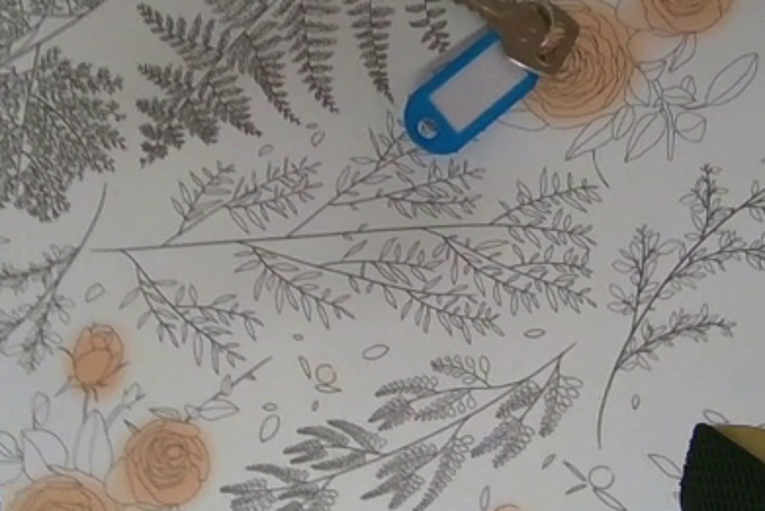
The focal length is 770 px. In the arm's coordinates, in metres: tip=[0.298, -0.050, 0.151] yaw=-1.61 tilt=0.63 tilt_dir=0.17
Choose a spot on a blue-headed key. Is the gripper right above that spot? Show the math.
Blue-headed key: pixel (456, 92)
Spot straight below the gripper: (401, 374)
Offset right in the picture ≈ 0.021 m
Offset up in the picture ≈ 0.083 m
Picture right, in the arm's axes = (cos(yaw), sin(yaw)) = (cos(-1.61), sin(-1.61)) = (-0.039, -0.999)
Picture up, in the arm's axes = (-sin(yaw), cos(yaw)) = (0.999, -0.039)
Move = offset right · picture right + offset up · picture up = 0.021 · (-0.039, -0.999) + 0.083 · (0.999, -0.039) = (0.082, -0.024) m
Goal = tip + move = (0.298, -0.050) + (0.082, -0.024) = (0.380, -0.074) m
Distance to move = √(0.082² + (-0.024)²) = 0.085 m
Lined up (within 0.02 m)? 0.085 ≥ 0.02, so no
